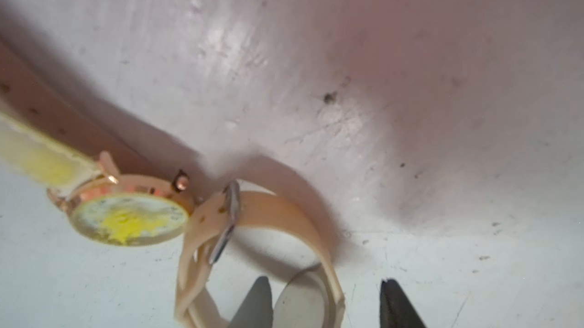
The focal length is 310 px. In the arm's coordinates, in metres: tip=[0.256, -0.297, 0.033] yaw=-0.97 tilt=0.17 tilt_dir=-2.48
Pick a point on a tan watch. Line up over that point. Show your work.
Tan watch: at (99, 197)
Going straight down, the gripper lands at: (321, 234)
Error right in the picture ≈ -0.057 m
Error up in the picture ≈ 0.035 m
Picture right, in the arm's axes = (cos(yaw), sin(yaw)) = (cos(-0.97), sin(-0.97)) = (0.565, -0.825)
Picture up, in the arm's axes = (-sin(yaw), cos(yaw)) = (0.825, 0.565)
Move = error right × picture right + error up × picture up = -0.057 × (0.565, -0.825) + 0.035 × (0.825, 0.565) = (-0.003, 0.067) m
New position = tip + move = (0.256, -0.297) + (-0.003, 0.067) = (0.253, -0.230) m
Distance to move = √((-0.003)² + 0.067²) = 0.067 m
Already lined up (within 0.02 m)? 0.067 ≥ 0.02, so no
